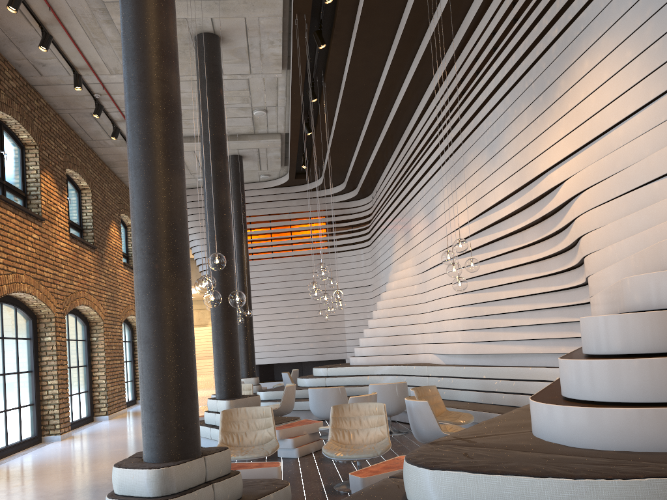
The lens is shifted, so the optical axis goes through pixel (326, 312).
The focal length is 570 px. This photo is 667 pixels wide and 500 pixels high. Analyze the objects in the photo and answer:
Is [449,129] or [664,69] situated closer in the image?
[664,69]

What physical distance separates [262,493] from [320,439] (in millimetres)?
3512

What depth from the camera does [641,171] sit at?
4010 mm

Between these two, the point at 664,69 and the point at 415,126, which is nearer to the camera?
the point at 664,69

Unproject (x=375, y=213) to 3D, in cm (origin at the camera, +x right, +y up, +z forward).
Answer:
(128, 259, 1511)

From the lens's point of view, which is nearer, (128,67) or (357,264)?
(128,67)

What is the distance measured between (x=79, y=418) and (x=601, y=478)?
39.9ft

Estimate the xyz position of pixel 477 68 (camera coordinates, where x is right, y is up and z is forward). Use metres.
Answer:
(1.88, 3.06, 7.19)

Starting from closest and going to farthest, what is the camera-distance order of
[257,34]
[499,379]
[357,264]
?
[499,379] < [257,34] < [357,264]

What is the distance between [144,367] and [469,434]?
2112 mm

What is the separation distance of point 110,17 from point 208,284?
16.9ft

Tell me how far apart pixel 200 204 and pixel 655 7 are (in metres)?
14.2

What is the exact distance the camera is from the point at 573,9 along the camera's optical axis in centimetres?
478

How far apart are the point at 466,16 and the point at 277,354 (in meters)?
11.0

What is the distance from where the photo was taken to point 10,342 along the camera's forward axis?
9278 millimetres

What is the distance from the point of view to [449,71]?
8.40 m

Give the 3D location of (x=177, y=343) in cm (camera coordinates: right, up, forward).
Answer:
(-97, -20, 374)

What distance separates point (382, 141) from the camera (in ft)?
38.4

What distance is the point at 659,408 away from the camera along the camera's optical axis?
212cm

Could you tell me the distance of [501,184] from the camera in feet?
21.3

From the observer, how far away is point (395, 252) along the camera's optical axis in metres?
12.3

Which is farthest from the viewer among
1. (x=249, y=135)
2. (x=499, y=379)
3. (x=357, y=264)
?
(x=357, y=264)

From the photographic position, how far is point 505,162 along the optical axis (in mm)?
6350
